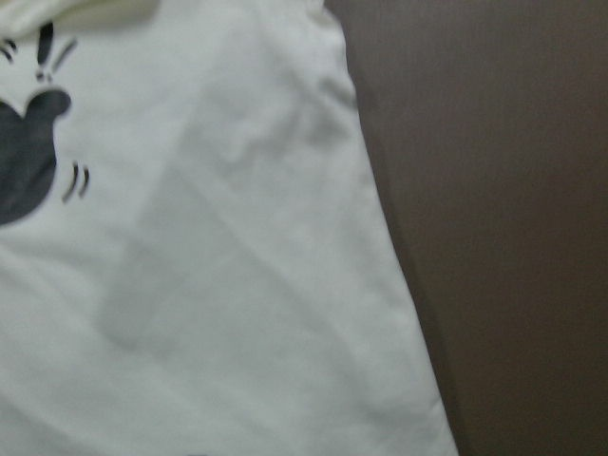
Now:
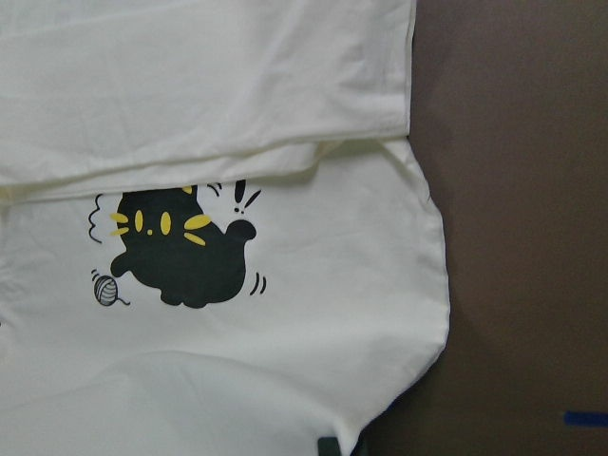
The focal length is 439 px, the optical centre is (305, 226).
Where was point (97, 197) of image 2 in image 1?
out of view
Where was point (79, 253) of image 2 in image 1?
out of view
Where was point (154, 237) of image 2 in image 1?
out of view
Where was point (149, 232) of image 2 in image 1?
out of view
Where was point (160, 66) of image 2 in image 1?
out of view
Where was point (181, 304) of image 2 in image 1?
out of view
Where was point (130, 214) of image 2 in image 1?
out of view
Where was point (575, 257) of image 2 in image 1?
out of view
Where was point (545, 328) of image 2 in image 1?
out of view
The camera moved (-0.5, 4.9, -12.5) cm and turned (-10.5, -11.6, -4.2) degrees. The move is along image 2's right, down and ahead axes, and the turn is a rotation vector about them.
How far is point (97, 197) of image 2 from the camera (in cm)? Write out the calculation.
Same point in image 1: out of view, so can't triangulate
Estimated depth ≈ 42.4 cm
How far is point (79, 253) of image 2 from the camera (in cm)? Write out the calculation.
Same point in image 1: out of view, so can't triangulate
Estimated depth ≈ 43.5 cm
